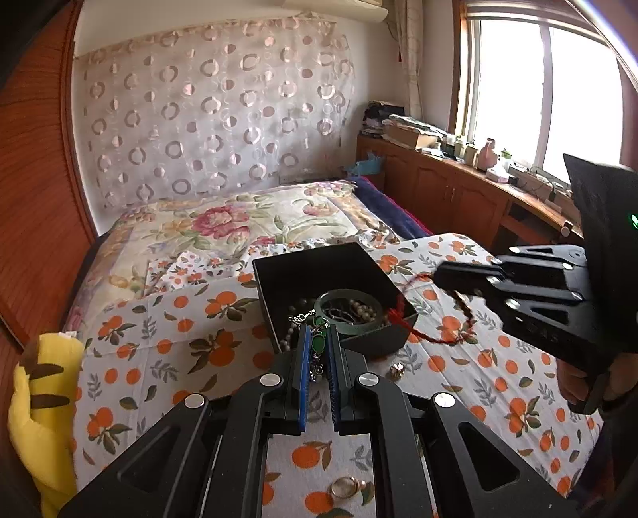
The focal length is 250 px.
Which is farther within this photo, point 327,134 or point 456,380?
point 327,134

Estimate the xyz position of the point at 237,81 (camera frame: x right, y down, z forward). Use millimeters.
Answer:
(-620, -1441, 1378)

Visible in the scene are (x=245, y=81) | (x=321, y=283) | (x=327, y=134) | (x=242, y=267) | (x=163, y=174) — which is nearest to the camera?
(x=321, y=283)

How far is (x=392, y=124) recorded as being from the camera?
1621 mm

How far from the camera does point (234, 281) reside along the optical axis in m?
0.32

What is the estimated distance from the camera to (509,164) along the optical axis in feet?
3.78

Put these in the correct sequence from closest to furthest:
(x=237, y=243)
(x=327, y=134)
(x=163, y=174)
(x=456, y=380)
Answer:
(x=456, y=380) → (x=237, y=243) → (x=163, y=174) → (x=327, y=134)

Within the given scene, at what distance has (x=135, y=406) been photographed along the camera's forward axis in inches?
6.45

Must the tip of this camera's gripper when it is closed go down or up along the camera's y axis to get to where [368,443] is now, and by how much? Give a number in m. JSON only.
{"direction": "down", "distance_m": 0.108}

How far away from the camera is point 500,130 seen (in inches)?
48.11

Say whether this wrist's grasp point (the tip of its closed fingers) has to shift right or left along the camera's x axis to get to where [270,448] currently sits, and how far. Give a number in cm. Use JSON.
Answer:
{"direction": "left", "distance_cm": 3.8}

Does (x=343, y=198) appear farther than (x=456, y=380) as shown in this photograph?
Yes

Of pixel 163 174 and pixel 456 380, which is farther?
pixel 163 174

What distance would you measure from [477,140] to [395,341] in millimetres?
2041

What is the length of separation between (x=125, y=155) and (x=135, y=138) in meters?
0.16

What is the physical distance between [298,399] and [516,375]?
0.924 feet

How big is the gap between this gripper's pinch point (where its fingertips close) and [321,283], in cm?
16.7

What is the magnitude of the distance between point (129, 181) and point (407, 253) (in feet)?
6.89

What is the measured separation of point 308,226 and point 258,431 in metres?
0.97

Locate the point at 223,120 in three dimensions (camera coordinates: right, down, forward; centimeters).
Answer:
(-73.7, -116.7, 153.0)

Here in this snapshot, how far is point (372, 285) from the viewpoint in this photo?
0.27m

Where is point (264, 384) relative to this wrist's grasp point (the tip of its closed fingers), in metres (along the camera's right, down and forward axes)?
(-0.018, 0.004, -0.054)

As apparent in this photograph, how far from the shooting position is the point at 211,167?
5.657ft

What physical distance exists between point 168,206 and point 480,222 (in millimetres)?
1755

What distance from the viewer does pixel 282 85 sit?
151.8cm

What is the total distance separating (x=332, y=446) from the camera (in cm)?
16.3

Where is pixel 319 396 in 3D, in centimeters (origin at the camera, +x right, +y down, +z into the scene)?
(0.1, 11.2, 20.0)
